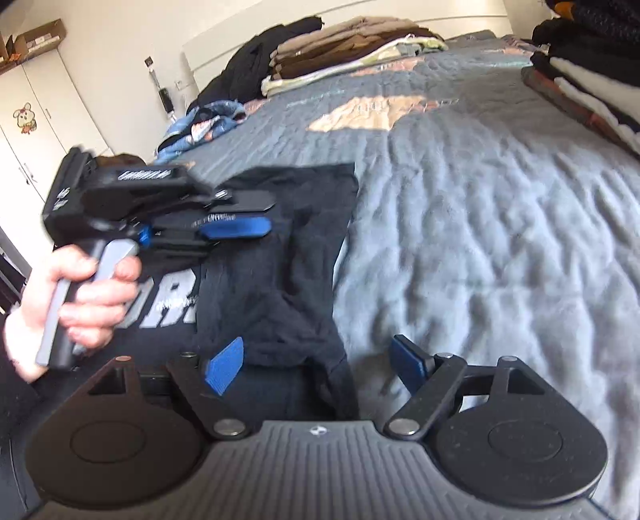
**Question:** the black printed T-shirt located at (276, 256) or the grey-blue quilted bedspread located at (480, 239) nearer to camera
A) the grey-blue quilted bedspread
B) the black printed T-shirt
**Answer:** A)

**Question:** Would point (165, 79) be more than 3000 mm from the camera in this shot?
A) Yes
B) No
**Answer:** B)

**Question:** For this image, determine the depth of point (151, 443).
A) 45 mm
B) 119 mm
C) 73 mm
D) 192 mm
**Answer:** A)

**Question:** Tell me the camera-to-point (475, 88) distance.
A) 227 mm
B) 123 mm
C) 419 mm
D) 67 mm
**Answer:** C)

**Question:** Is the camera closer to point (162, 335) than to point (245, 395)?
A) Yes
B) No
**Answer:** B)

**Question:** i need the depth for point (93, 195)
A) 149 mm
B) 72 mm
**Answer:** A)

